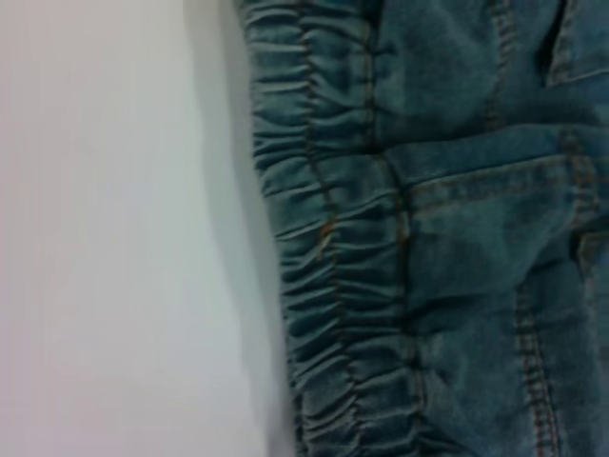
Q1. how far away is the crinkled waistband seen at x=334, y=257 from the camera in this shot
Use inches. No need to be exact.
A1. about 7 inches

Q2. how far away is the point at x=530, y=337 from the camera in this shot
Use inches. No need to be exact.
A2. about 9 inches

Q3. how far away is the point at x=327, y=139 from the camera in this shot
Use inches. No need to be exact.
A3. about 7 inches

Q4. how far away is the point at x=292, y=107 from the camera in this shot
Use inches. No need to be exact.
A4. about 7 inches

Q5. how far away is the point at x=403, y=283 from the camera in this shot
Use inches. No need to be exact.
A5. about 8 inches

